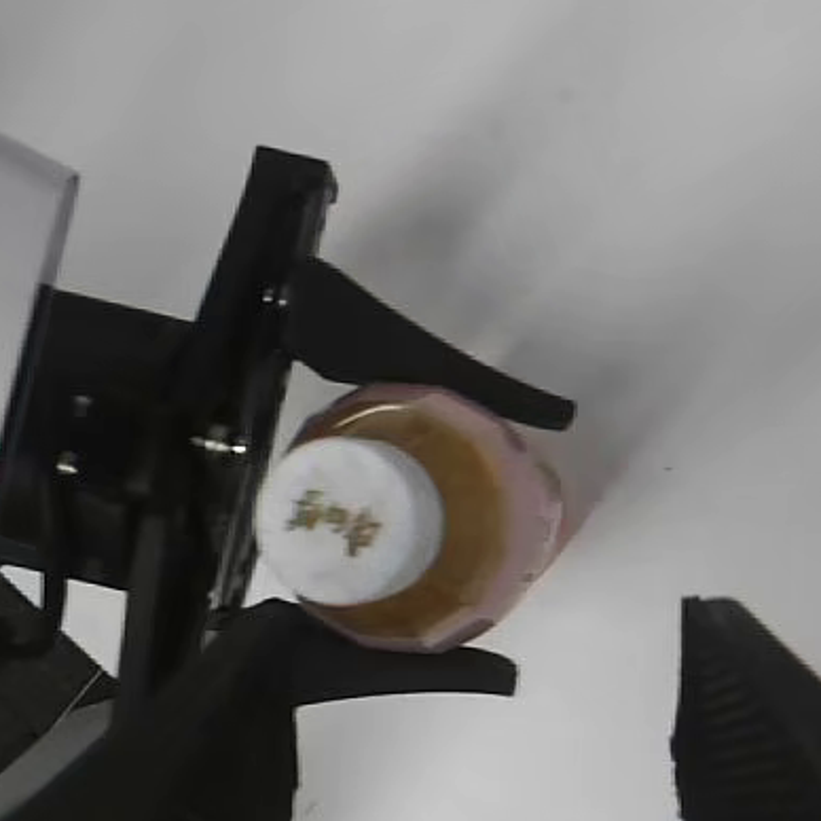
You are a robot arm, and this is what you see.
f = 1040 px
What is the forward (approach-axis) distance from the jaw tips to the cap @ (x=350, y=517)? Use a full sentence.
The forward distance from the fingertips along the gripper's pointing direction to the cap @ (x=350, y=517) is 5.5 cm.
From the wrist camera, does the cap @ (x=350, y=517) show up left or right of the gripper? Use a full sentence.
To bring the tool in line with the cap @ (x=350, y=517), nudge it left.
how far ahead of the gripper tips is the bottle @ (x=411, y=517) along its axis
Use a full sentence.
In the gripper's forward direction, the gap from the tips to the bottle @ (x=411, y=517) measures 5.6 cm.
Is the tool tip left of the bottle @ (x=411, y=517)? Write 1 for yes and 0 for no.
0
